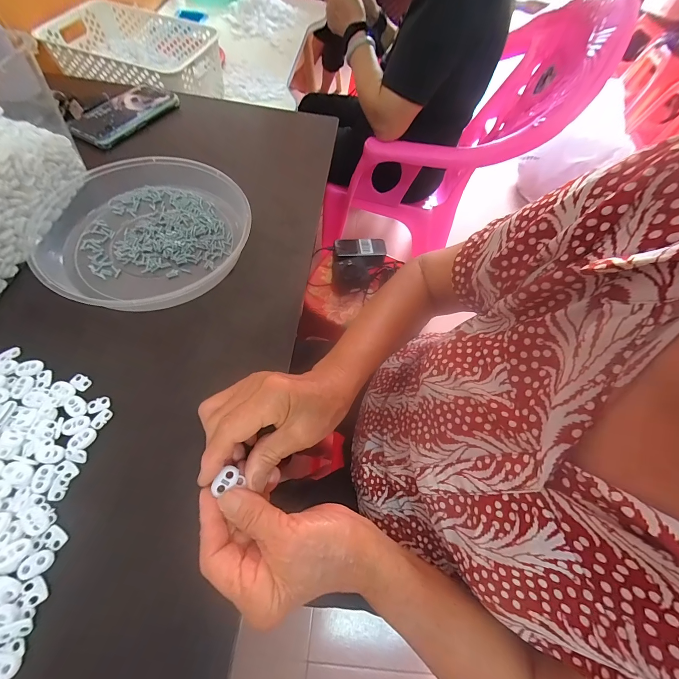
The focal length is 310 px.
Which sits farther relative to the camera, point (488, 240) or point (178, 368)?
point (178, 368)

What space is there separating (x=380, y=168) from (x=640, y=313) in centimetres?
79.5

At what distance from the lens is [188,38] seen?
2.327 feet

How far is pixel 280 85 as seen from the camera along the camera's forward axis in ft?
2.656

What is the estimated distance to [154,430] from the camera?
29.4 centimetres

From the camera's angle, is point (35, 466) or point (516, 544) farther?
point (35, 466)

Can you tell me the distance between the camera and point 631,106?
179.5 centimetres

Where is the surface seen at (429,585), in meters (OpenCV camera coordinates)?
(0.067, 0.184, 0.232)

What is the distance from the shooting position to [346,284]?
2.470ft

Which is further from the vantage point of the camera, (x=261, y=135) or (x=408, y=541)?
(x=261, y=135)

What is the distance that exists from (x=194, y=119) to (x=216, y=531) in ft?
2.033

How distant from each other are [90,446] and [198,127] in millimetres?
509

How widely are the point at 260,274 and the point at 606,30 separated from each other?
0.886m

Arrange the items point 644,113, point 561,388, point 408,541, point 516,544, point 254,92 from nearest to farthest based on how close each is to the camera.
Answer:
point 561,388, point 516,544, point 408,541, point 254,92, point 644,113

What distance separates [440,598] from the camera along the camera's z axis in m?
0.231

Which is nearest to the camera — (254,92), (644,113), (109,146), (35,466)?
(35,466)

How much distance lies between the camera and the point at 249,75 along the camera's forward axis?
2.647 feet

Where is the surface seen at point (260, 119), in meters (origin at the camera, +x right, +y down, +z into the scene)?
(-0.136, -0.376, 0.531)

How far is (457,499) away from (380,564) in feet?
0.267

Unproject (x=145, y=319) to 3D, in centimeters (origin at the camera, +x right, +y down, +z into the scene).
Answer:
(-21.2, -2.2, 33.8)

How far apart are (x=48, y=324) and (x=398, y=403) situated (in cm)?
39.6

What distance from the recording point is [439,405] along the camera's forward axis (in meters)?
0.269

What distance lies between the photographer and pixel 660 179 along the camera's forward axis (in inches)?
6.39
